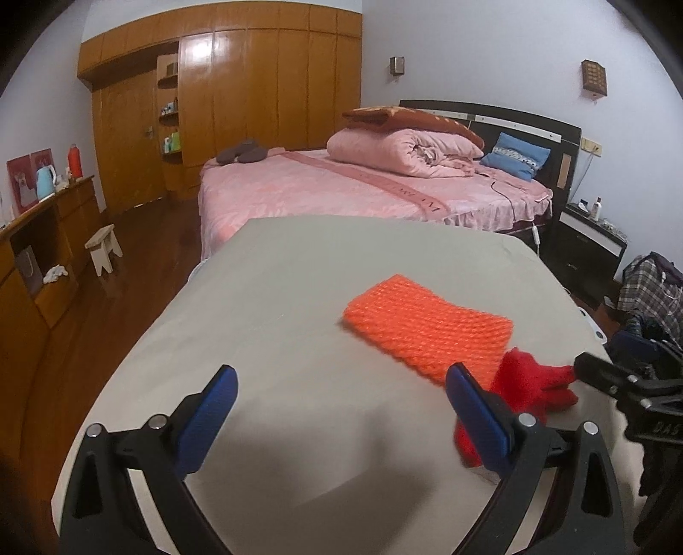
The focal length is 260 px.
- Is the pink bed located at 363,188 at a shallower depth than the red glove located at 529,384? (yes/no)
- No
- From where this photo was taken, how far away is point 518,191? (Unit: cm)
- 116.6 centimeters or so.
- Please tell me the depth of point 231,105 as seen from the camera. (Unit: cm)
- I'd say 217.5 centimeters.
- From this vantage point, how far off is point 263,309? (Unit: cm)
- Point 263,309 sits about 26.6 centimeters away.
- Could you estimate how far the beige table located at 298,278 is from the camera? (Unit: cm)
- It's roughly 31.3 centimeters from the lens.
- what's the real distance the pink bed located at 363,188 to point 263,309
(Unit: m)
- It comes to 0.734 meters.
